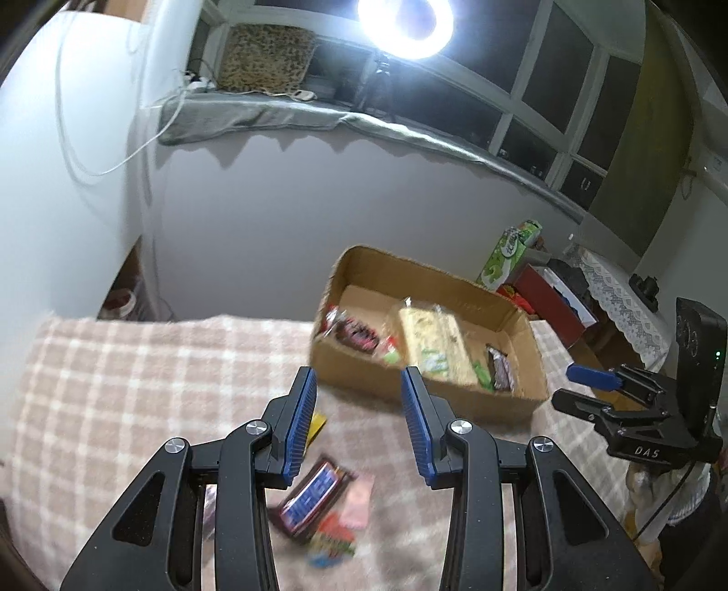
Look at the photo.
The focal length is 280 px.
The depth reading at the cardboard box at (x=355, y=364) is 22.7 cm.
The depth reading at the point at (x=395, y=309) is 32.1 cm.
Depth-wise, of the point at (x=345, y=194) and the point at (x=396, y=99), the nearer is the point at (x=345, y=194).
